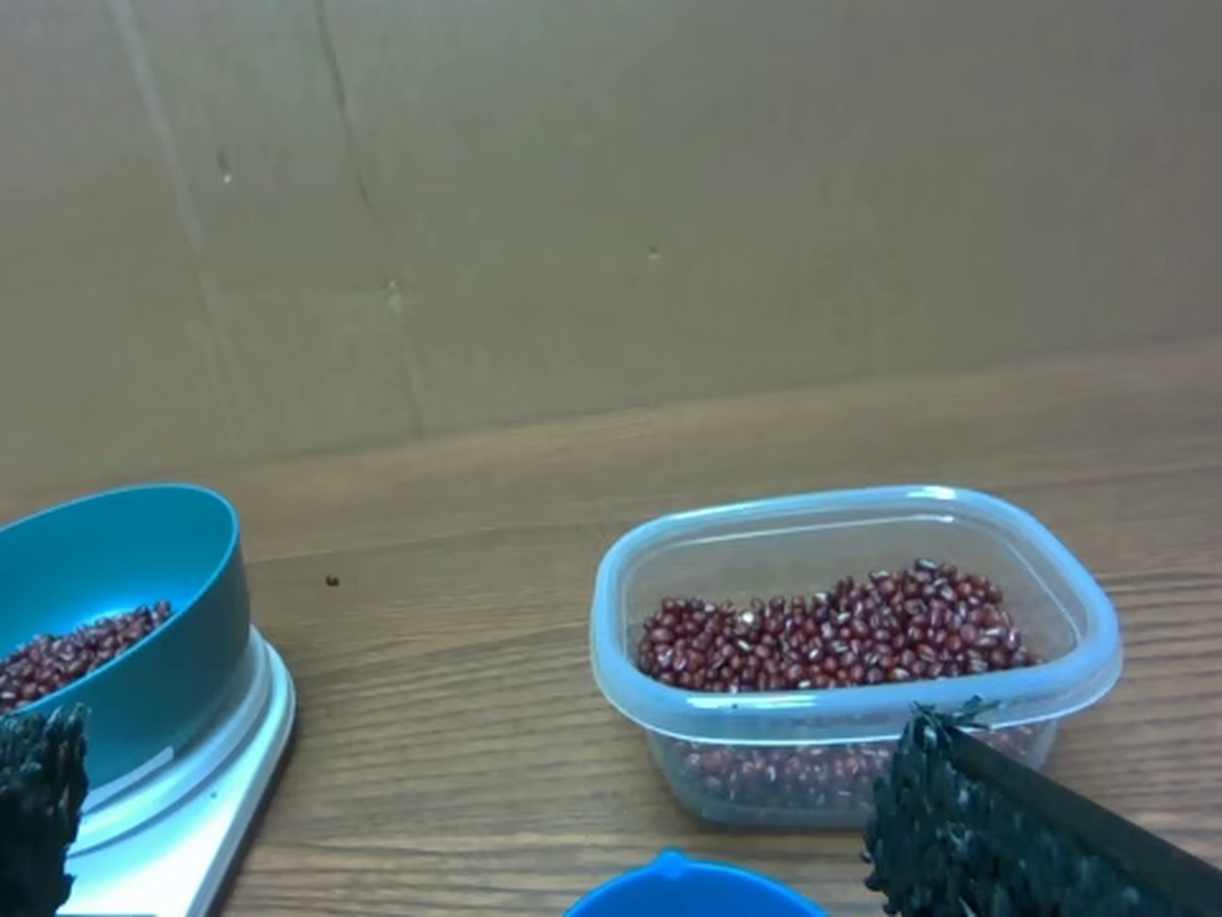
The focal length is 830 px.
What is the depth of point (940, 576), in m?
0.31
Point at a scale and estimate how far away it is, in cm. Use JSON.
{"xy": [169, 818], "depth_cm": 31.0}
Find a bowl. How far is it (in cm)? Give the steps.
Pixel: (772, 755)
Opposite edges: (603, 689), (1115, 625)
Size in the image = sqrt((1115 - 603)^2 + (689 - 625)^2) = 516 px
Real size: about 15.0 cm
Depth = focal length * real size / size in the image = 830 * 15.0 / 516 = 24.1 cm
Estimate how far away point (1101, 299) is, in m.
0.54
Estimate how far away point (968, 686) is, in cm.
22.8
